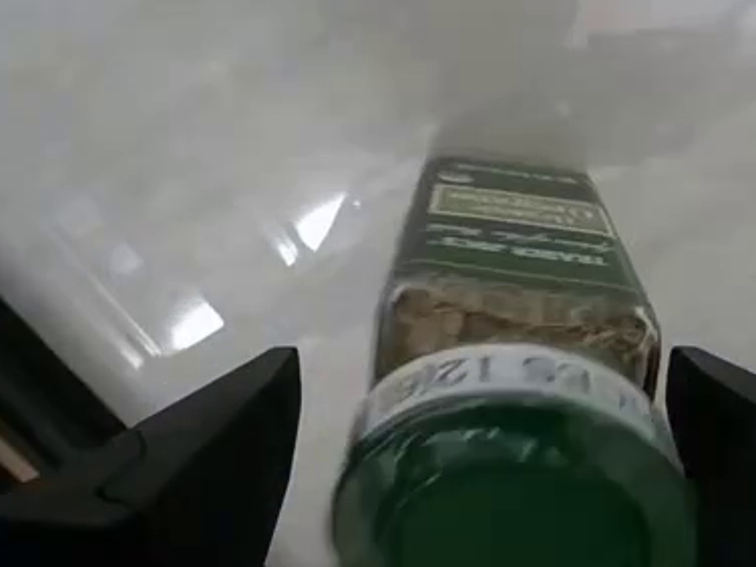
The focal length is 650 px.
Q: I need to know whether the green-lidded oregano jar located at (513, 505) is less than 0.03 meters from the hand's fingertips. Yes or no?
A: no
